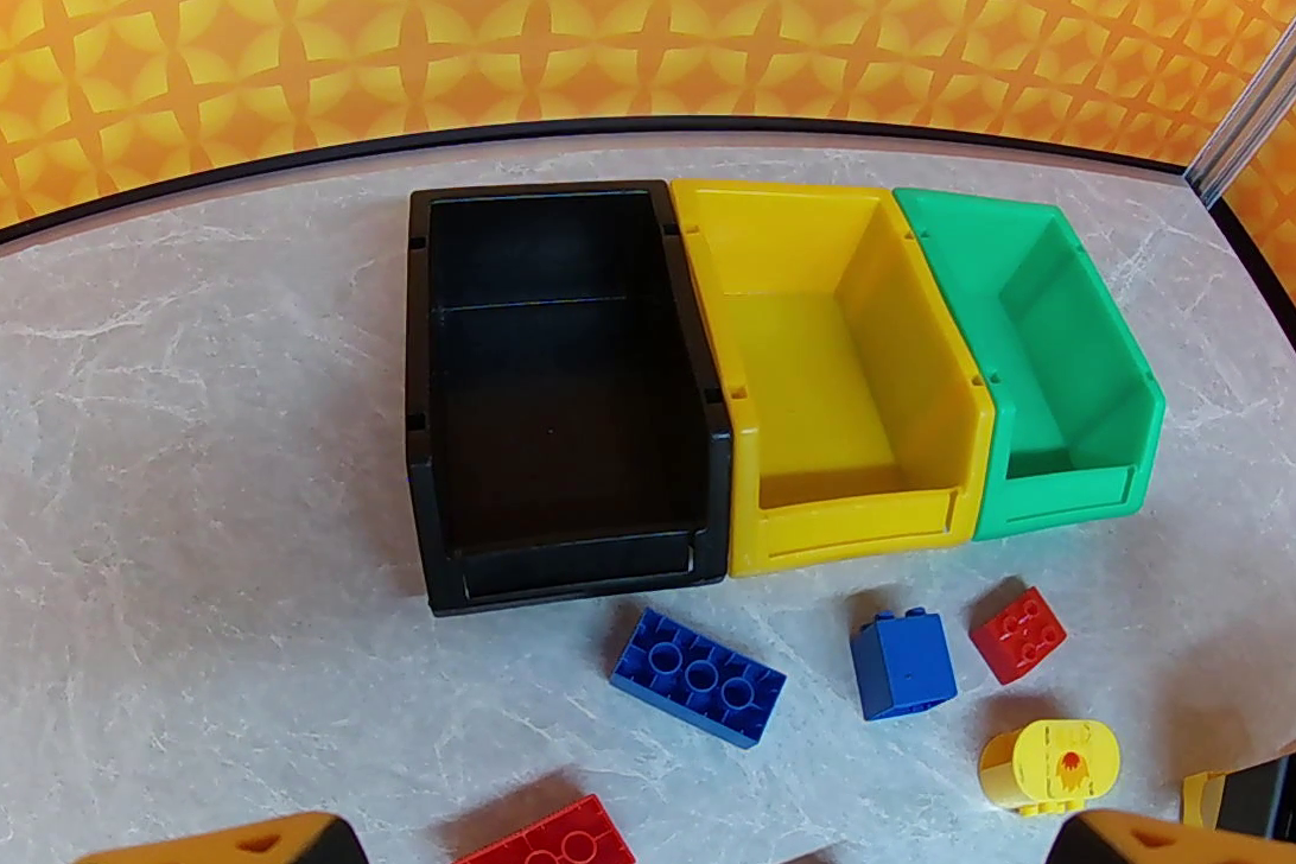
Q: Suppose the yellow bin at (x=857, y=394) moved straight down the image without any sideways drift. Would it end up in the right half of the frame? Format: JSON
A: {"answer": "yes"}
Q: Standing equally far from each, which of the yellow bin at (x=857, y=394) or the blue brick at (x=672, y=668) would call for the longer focal length to fill the shot? Format: JSON
A: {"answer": "the blue brick"}
Q: Suppose a drawer is sized exactly for the yellow bin at (x=857, y=394). Could the blue brick at (x=672, y=668) go in it? Format: JSON
A: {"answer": "yes"}
Q: If the image were flipped top to bottom before planning, on which side, right or left, would the yellow bin at (x=857, y=394) appear? Format: JSON
A: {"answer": "right"}
Q: If the green bin at (x=1073, y=386) slid sideways at a constant speed, which way, left or right, would get it out of the photo later? Format: JSON
A: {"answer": "left"}
